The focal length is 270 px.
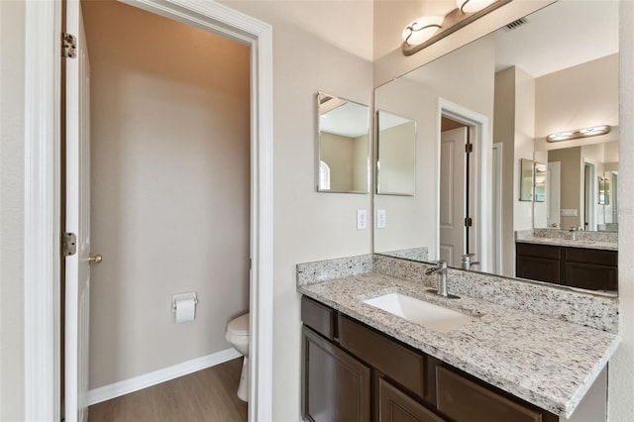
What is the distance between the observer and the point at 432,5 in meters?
1.41

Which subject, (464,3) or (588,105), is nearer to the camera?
(588,105)

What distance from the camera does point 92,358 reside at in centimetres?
181

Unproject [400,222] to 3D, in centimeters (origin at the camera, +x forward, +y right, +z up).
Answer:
(174, 54, -7)

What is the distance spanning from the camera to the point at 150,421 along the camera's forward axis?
1.66 metres

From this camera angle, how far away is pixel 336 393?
1.25m

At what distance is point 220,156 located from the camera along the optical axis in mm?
2309

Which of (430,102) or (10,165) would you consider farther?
(430,102)

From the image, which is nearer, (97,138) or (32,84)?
(32,84)

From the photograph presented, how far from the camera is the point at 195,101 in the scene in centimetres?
218

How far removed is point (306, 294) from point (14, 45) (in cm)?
142

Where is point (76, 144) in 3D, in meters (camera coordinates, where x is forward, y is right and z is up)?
(1.03, -0.91, 0.25)

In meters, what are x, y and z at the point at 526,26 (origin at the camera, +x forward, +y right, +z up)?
(1.14, 0.88, 0.78)

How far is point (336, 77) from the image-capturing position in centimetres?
160

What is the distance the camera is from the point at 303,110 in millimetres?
1480

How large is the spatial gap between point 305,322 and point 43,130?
1.32 m

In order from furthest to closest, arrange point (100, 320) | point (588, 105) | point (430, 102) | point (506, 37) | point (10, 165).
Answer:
point (100, 320), point (430, 102), point (506, 37), point (588, 105), point (10, 165)

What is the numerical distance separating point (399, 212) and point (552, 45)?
104cm

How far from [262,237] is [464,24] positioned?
1.41 meters

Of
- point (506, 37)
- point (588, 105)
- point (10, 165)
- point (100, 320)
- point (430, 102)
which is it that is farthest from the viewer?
point (100, 320)

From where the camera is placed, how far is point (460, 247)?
141 cm

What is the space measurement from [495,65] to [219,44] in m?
2.09

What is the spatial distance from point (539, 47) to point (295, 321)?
172cm
